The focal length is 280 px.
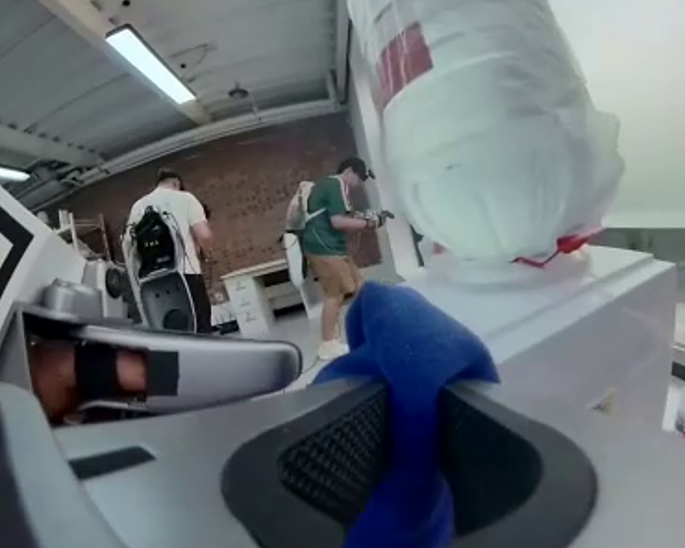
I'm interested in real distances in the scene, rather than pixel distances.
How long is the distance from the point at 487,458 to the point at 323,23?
10.350 ft

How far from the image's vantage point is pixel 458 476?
0.09 m

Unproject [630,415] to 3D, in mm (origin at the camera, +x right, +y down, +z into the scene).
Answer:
(293, 169, 186)

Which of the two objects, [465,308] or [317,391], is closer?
[317,391]

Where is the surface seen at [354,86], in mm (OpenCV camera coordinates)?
(36, -1954, 2584)

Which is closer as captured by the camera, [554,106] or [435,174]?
[554,106]

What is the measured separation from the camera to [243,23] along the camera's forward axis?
6.387 ft

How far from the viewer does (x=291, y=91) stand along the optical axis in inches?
133.67

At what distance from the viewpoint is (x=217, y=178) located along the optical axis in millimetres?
3744

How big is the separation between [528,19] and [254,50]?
10.461ft

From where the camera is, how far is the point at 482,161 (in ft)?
0.68

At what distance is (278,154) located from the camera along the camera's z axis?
3.66 meters

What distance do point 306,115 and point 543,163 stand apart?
3.90 meters

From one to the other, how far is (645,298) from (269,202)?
12.951 feet

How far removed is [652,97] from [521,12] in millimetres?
643

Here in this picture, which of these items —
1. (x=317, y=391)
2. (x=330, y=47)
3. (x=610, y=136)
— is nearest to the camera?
(x=317, y=391)

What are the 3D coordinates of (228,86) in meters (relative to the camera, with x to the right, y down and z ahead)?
(-1.469, -2.149, 2.944)

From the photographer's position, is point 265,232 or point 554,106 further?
point 265,232

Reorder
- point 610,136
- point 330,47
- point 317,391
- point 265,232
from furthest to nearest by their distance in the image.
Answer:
1. point 265,232
2. point 330,47
3. point 610,136
4. point 317,391

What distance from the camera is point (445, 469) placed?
0.10m

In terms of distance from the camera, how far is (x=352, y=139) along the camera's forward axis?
11.670 ft

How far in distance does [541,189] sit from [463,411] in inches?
7.99

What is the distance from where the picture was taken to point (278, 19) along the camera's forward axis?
1.97 m
